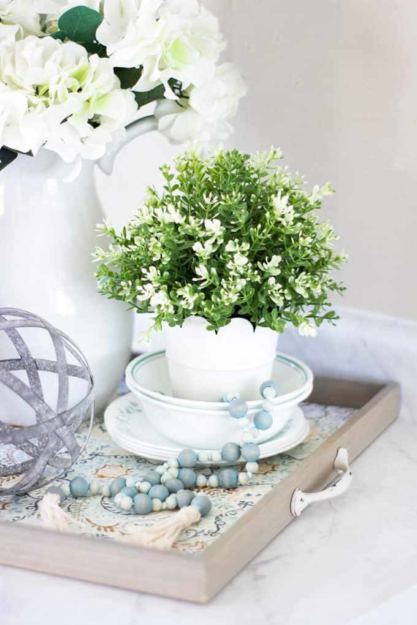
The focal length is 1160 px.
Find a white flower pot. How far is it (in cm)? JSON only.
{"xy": [219, 359], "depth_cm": 98.7}
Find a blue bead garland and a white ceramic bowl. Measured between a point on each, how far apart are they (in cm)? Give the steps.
Blue bead garland: pixel (181, 468), depth ≈ 99.1 cm
White ceramic bowl: pixel (211, 414), depth ≈ 97.2 cm
Gap in the image plane ≈ 5.4 cm
Depth gap = 99.1 - 97.2 = 1.9 cm
Total distance = √(gap in the image plane² + depth gap²) = √(5.4² + 1.9²) = 5.7 cm
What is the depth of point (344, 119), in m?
1.148
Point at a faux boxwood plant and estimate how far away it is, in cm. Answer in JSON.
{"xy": [226, 247], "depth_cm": 93.6}
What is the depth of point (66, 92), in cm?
94.6
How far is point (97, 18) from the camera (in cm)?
96.9
